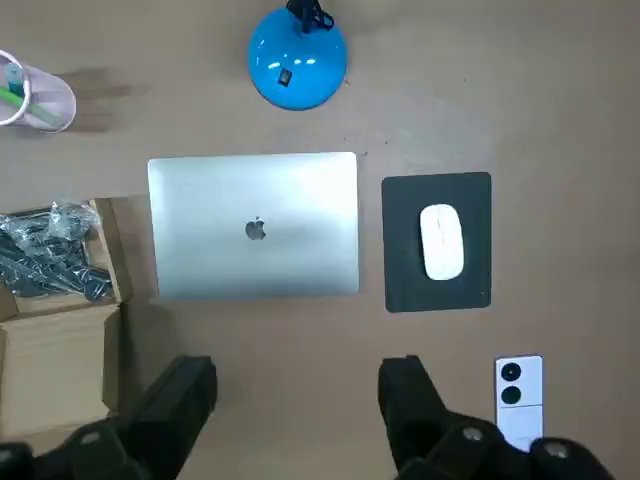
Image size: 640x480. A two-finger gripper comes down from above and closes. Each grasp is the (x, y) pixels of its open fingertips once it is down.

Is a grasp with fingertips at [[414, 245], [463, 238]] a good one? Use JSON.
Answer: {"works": true}

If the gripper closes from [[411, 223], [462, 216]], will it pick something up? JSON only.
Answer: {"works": true}

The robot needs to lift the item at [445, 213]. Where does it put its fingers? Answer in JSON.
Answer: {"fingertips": [[413, 245], [464, 238]]}

